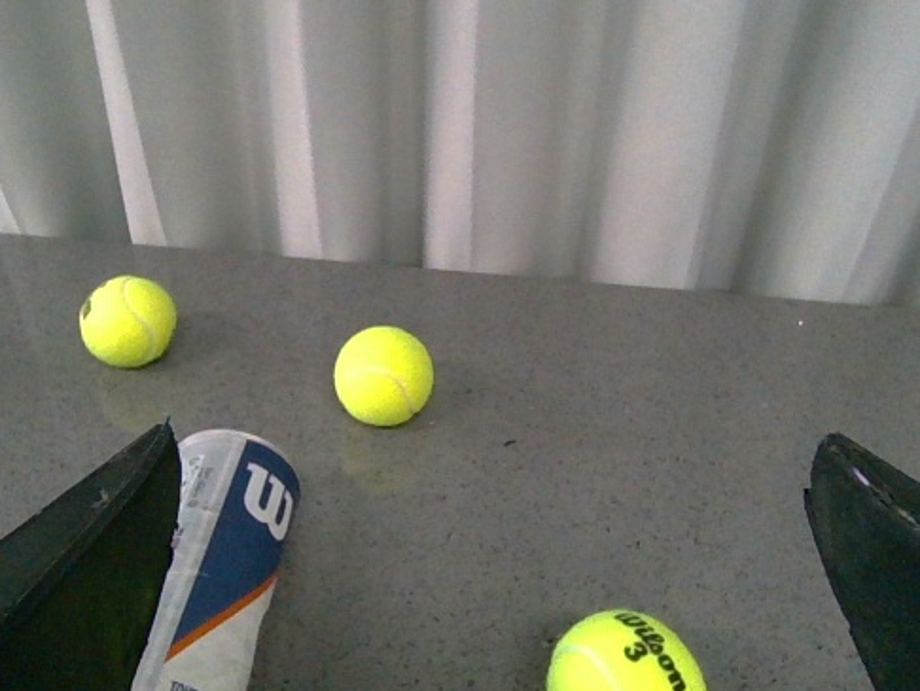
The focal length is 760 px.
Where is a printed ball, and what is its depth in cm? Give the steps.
Pixel: (631, 671)
Opposite edges: (549, 667), (699, 667)
Span in the image = 699 - 549 = 150 px
Real span: about 6.3 cm
Distance from the camera = focal length * real span / span in the image = 760 * 6.3 / 150 = 31.9 cm
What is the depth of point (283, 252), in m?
0.744
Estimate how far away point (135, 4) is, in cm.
61.6
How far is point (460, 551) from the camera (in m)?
0.432
